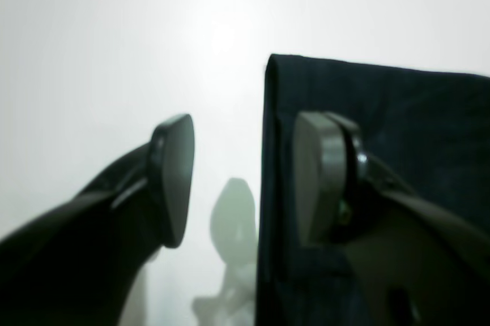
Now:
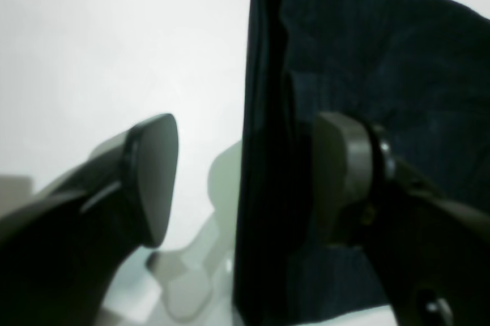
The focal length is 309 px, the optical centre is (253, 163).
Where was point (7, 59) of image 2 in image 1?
[107, 157]
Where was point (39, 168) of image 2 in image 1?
hidden
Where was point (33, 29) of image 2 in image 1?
[121, 139]
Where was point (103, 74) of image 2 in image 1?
hidden
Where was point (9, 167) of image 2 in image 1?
hidden
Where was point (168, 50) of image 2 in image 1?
[199, 140]
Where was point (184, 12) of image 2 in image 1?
[210, 114]
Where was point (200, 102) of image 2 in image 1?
[221, 172]
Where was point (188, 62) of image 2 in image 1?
[213, 146]
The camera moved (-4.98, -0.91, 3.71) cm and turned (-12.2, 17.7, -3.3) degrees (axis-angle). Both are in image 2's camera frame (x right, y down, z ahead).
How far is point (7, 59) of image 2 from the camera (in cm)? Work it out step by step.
Match in image 1: (107, 157)
Lens distortion: small
With the camera's turn undone = (107, 157) rotated by (12.2, -17.7, 3.3) degrees = (-41, 65)
Parallax in x = -41 - 7 = -48 px
Pixels from centre = -41 - 253 = -294 px
Depth = (focal length * move right - pixels from centre * move ahead) / parallax = (309 * (-4.98) - (-294) * 3.71) / (-48) = (-1538.82 - (-1090.74)) / (-48) = -448.08 / (-48) = 9.3 cm
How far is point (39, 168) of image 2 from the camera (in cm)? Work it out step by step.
Match in image 1: hidden, so can't triangulate
Estimated depth: about 10.2 cm
